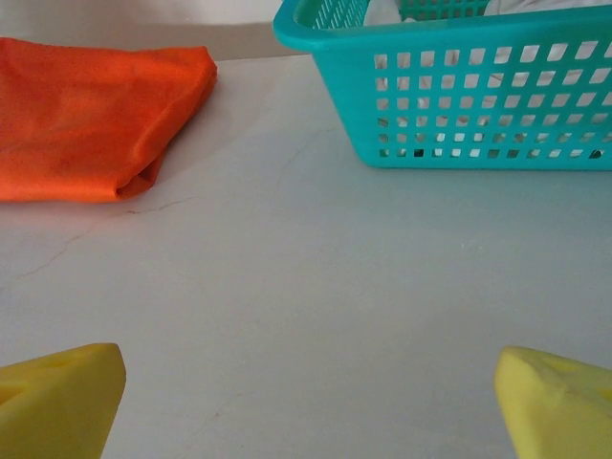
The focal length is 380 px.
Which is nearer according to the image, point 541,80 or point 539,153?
point 541,80

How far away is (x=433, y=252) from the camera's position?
205mm

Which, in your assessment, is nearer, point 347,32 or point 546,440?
point 546,440

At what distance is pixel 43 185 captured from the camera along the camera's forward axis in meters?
0.265

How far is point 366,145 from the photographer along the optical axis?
236 millimetres

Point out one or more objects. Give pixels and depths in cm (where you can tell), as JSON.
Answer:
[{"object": "white t-shirt", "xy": [381, 11]}, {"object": "basket", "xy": [459, 105], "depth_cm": 19.2}]

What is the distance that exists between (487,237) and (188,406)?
0.574ft

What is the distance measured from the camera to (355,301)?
193mm

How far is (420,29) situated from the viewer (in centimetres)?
15.5

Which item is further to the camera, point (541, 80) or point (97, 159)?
point (97, 159)

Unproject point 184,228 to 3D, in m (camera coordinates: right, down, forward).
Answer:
(-0.080, -0.001, 0.249)

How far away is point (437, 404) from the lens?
15.5cm

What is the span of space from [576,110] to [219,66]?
33.7 centimetres

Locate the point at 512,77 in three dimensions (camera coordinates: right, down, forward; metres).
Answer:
(0.095, -0.070, 0.171)

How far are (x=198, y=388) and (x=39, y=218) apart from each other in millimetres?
202

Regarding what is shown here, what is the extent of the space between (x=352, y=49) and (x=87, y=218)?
0.221 metres

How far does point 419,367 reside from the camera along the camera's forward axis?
166 mm

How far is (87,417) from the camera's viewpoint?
8.1cm
